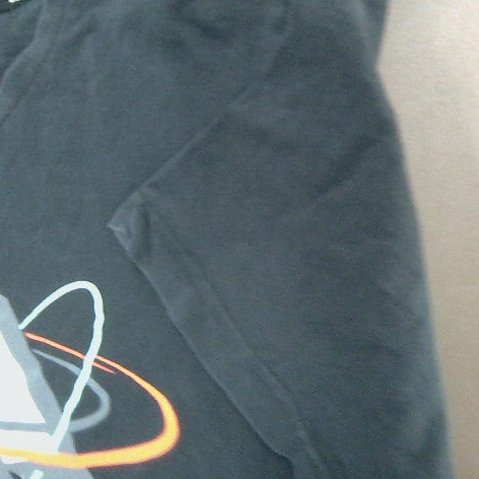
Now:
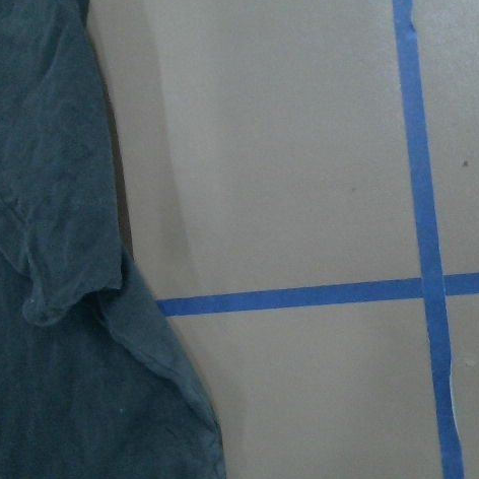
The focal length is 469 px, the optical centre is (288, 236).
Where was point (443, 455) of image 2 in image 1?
out of view
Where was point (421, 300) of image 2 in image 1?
out of view
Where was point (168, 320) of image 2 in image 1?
out of view
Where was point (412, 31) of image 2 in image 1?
out of view
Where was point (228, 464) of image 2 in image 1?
out of view
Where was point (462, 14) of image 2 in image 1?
out of view
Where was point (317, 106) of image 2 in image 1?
out of view
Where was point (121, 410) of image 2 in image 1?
out of view
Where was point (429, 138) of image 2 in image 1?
out of view
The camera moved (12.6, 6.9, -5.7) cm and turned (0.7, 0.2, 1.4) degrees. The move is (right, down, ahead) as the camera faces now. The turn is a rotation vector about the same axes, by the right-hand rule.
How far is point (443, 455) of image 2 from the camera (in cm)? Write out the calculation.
Same point in image 1: out of view, so can't triangulate
Depth ≈ 22.1 cm
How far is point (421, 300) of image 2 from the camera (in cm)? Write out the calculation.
Same point in image 1: out of view, so can't triangulate
Depth ≈ 22.7 cm
